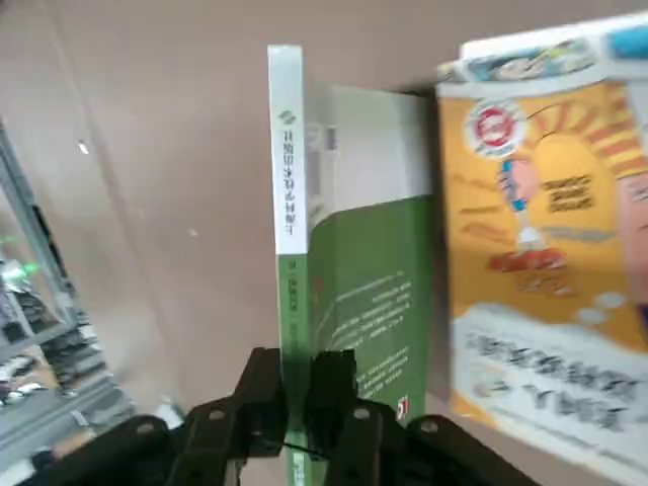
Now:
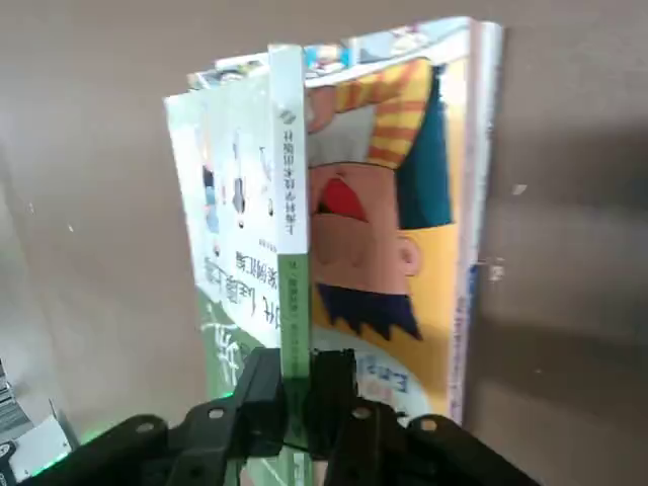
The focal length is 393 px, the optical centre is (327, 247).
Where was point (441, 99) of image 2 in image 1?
out of view
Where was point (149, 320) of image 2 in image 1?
hidden
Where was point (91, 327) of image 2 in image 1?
[217, 326]
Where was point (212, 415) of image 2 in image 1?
on the gripper
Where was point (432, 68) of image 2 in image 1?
out of view
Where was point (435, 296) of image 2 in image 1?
out of view
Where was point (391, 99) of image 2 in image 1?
out of view
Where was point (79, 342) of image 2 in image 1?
[199, 339]
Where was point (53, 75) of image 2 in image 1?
[179, 75]
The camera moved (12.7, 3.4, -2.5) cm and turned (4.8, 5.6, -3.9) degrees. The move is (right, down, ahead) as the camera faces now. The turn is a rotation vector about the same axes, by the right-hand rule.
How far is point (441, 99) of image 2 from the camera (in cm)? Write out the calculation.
Match in image 1: out of view, so can't triangulate
Estimated depth ~ 15.1 cm
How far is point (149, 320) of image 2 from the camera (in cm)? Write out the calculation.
Match in image 1: hidden, so can't triangulate
Estimated depth ~ 45.3 cm
